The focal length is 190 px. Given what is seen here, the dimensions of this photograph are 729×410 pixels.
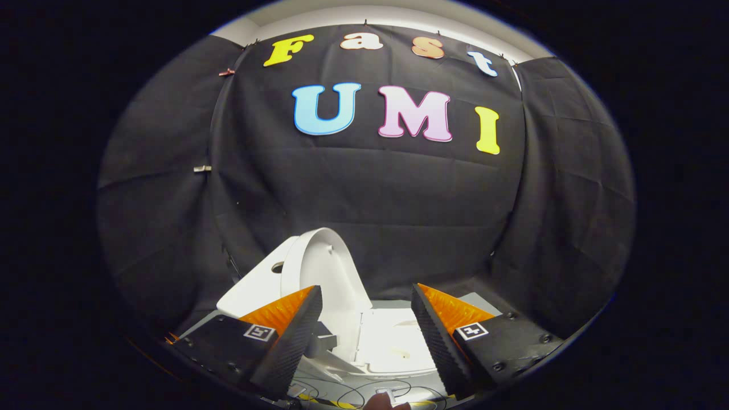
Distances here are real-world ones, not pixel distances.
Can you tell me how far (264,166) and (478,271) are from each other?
1.475 meters

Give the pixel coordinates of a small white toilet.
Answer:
(393,342)

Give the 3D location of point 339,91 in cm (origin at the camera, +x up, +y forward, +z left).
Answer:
(63.6, 67.4, 13.4)

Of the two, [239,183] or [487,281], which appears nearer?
[239,183]

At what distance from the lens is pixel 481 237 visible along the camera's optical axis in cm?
94.5

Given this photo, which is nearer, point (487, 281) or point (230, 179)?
point (230, 179)

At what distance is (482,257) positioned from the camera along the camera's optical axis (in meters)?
1.012

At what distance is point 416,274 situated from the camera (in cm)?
98.9

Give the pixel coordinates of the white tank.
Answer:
(250, 290)

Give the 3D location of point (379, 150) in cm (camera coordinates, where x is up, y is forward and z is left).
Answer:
(30.5, 75.9, -4.5)

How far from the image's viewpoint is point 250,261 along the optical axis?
94.6 centimetres

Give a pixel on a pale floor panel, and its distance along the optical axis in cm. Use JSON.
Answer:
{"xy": [479, 299], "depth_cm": 95.8}

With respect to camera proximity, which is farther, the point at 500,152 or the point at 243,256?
the point at 243,256

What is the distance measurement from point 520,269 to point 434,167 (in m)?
0.904

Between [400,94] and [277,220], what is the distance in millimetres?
925

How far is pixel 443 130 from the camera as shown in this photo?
0.744 metres

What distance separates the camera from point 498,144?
0.769 m

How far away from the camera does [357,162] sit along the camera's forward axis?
0.772 metres

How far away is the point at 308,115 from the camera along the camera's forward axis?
70.1cm

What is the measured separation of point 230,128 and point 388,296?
1.431 meters
